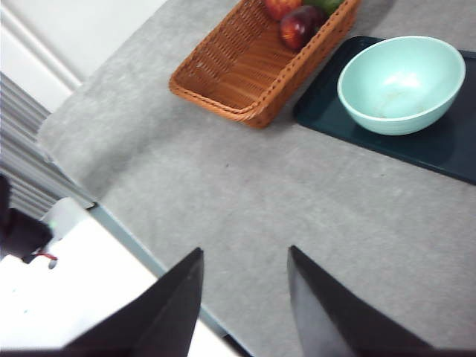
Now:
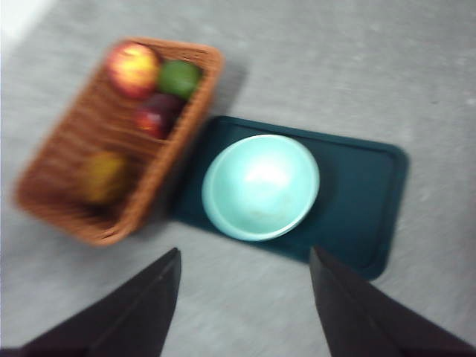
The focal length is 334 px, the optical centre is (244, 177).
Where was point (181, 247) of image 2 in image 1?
[300, 145]
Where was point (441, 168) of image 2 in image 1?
out of view
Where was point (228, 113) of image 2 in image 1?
[369, 35]
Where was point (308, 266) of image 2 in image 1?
[435, 171]
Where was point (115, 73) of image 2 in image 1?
out of view
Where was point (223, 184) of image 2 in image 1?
[355, 85]
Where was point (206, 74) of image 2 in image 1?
out of view
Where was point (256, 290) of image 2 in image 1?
[372, 186]
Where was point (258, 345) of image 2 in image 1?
[366, 231]
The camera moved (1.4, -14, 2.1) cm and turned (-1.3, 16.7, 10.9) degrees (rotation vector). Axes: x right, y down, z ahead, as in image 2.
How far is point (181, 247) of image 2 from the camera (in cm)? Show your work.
Match in image 1: (300, 145)
Lens distortion: small
With the camera's turn undone = (300, 145) rotated by (1.3, -16.7, -10.9) degrees = (195, 137)
Disparity in y = 137 − 247 = -110 px
Pixels from centre = 137 − 177 = -40 px
Depth = (focal length × move down − pixels from centre × move ahead) / disparity = (334 × (-14) − (-40) × 2.1) / (-110) = (-4676 − (-84)) / (-110) = -4592 / (-110) = 41.7 cm
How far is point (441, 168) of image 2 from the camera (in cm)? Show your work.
Match in image 1: out of view, so can't triangulate
Depth ≈ 38.2 cm
